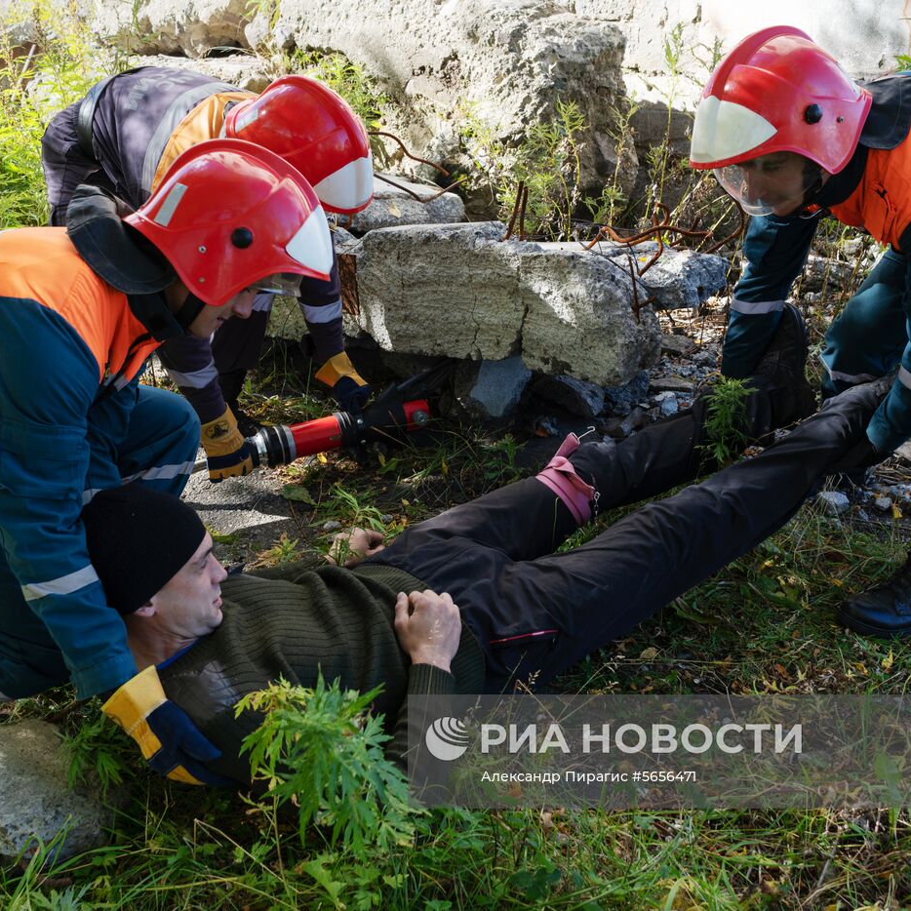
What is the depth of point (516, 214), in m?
3.90
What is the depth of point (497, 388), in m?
3.95
